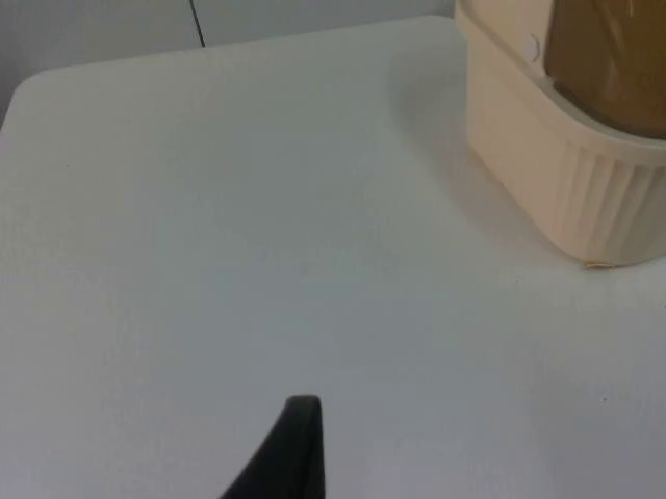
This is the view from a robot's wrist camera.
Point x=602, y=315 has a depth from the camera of 459 mm.
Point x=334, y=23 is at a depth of 747 mm.
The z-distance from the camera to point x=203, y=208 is 567 mm.
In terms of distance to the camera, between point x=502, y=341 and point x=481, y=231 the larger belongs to point x=481, y=231.
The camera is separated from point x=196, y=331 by 478 mm.
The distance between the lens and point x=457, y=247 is 512 mm.
